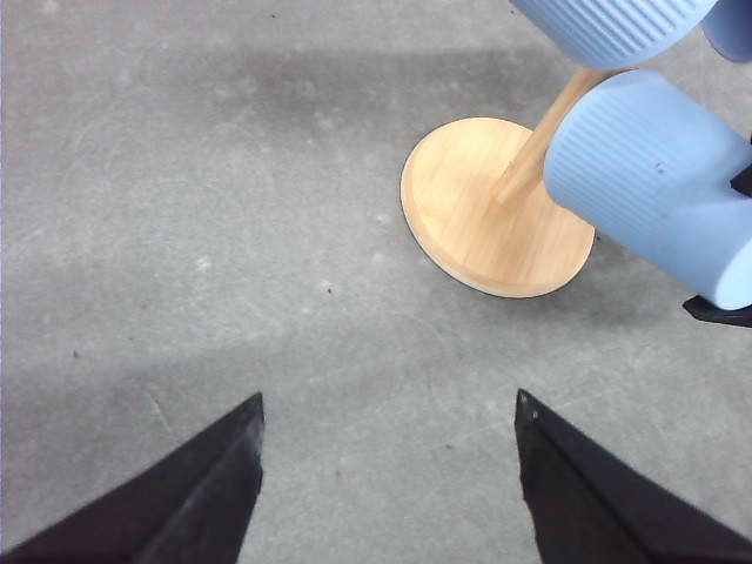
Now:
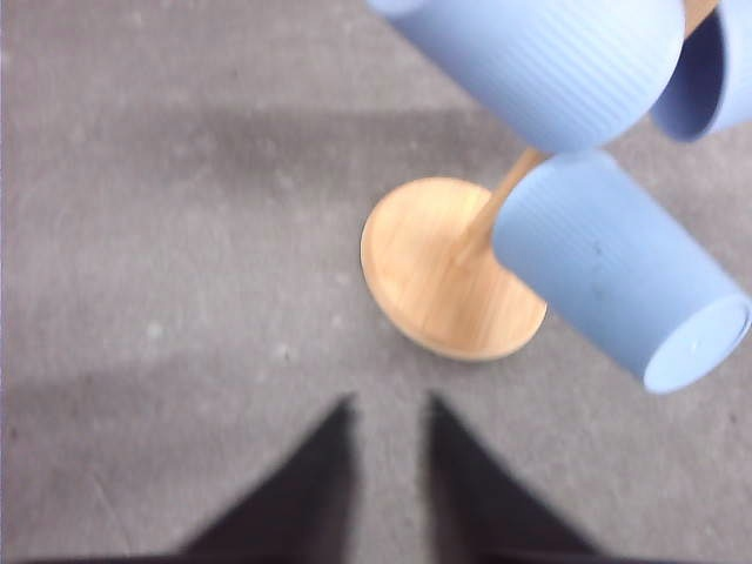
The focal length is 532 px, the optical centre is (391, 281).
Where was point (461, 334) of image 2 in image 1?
[502, 270]
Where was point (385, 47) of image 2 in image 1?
out of view
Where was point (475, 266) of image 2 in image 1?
[517, 202]
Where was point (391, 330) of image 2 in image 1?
[432, 267]
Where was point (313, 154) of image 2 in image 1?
[351, 95]
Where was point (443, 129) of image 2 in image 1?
[484, 69]
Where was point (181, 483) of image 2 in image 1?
[233, 404]
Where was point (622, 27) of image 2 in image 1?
out of view
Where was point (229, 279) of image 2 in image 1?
[273, 216]
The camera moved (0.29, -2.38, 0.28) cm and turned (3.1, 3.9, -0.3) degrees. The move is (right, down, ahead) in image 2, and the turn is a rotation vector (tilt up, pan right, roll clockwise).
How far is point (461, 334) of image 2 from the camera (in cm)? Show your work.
Same point in image 1: (502, 270)
Lens distortion: small
Without the rotation = (502, 270) rotated by (-3.1, -3.9, 0.3) degrees = (465, 299)
Shift in y = 299 - 334 = -35 px
Pixels from centre = 299 - 281 = 18 px
Depth = (focal length * move down - pixels from centre * move ahead) / shift = (532 * (-2.38) - 18 * 0.28) / (-35) = (-1266.16 - 5.04) / (-35) = -1271.2 / (-35) = 36.3 cm
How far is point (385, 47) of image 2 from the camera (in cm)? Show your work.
Same point in image 1: out of view, so can't triangulate
Depth: about 51.8 cm
